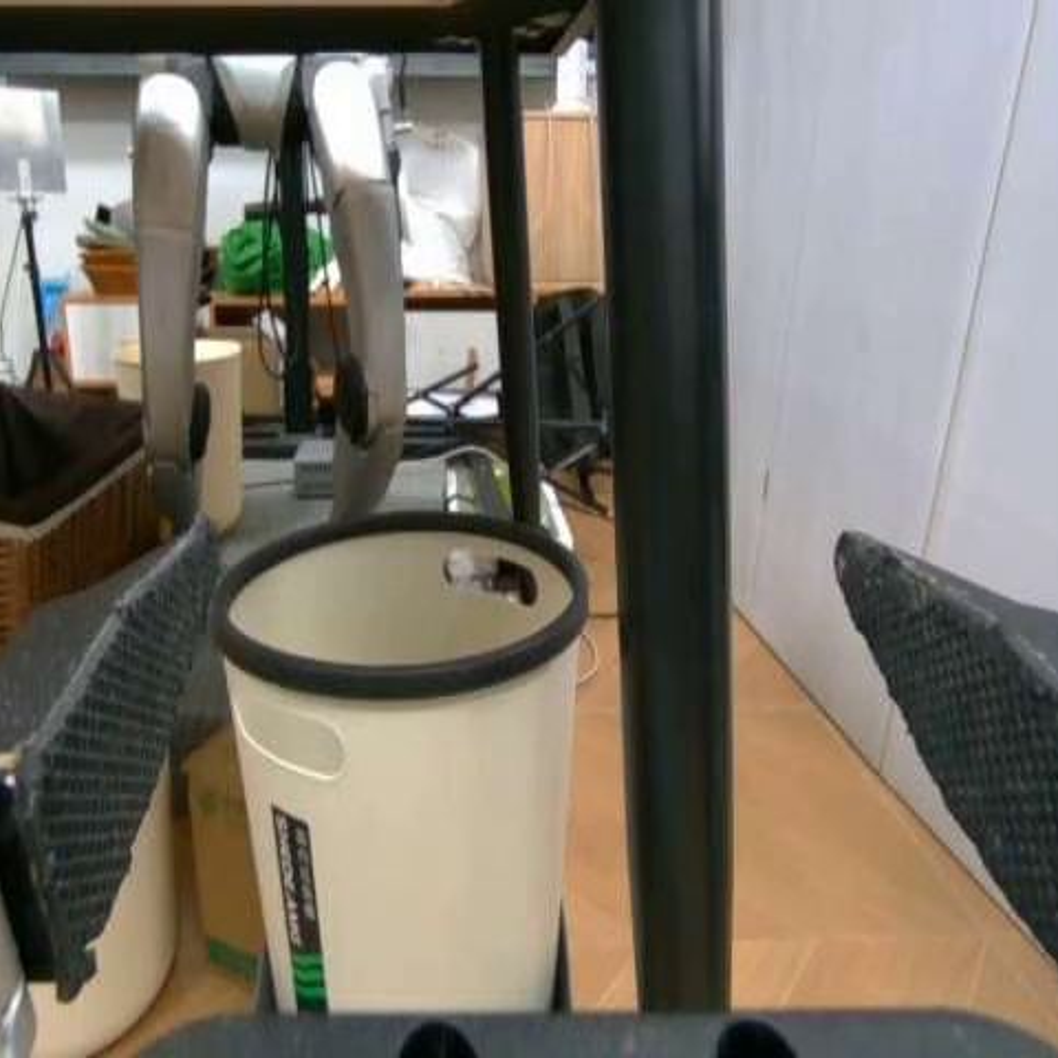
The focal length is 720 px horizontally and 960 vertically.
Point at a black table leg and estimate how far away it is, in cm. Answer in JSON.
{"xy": [660, 45], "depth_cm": 26.5}
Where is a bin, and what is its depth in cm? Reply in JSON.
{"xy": [347, 748], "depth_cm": 35.8}
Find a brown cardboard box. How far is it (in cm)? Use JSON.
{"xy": [228, 898], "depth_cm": 72.1}
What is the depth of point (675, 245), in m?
0.280
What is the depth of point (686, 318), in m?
0.285
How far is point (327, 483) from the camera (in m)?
1.609
